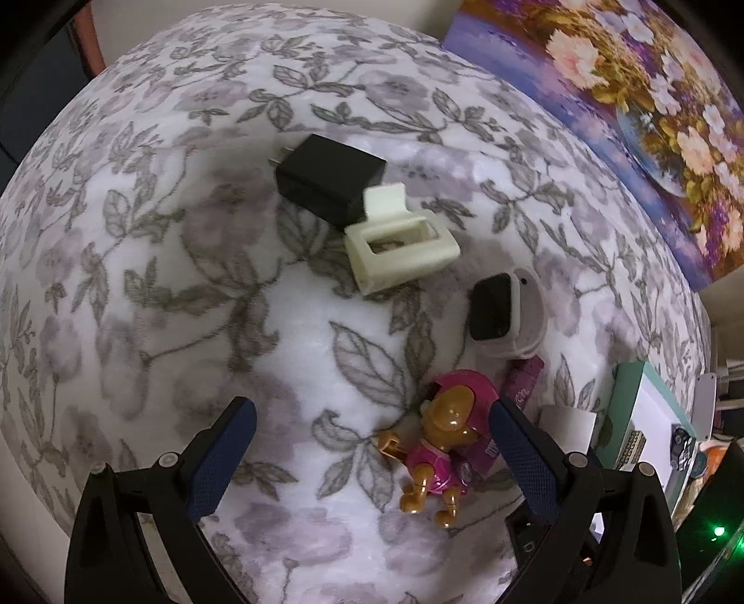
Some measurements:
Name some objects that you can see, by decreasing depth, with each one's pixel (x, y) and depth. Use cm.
purple tube: [519, 385]; 15.1 cm
cream plastic part: [395, 245]; 15.0 cm
white cylinder: [571, 428]; 13.6 cm
black box: [328, 178]; 13.6 cm
white and black device: [508, 312]; 13.5 cm

